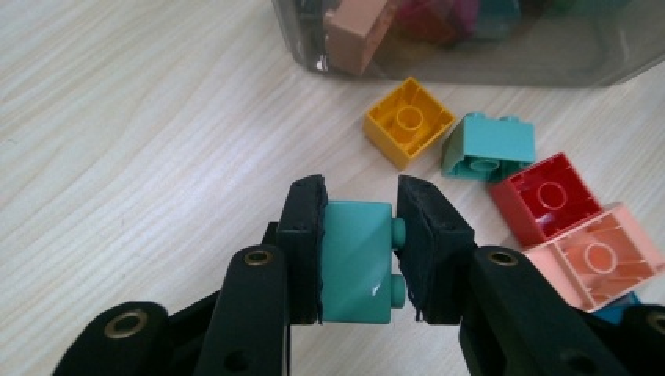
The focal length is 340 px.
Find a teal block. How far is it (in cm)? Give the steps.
Position in the image: (490, 144)
Endpoints: (445, 143), (535, 152)
Size in pixels = sqrt((535 - 445)^2 + (152 - 143)^2) = 90 px
Real size: about 4.0 cm
Distance = focal length * real size / size in pixels = 340 * 4.0 / 90 = 15.1 cm
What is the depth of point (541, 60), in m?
0.164
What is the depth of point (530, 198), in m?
0.157
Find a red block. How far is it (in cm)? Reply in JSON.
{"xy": [546, 201], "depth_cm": 15.9}
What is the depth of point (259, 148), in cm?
18.4
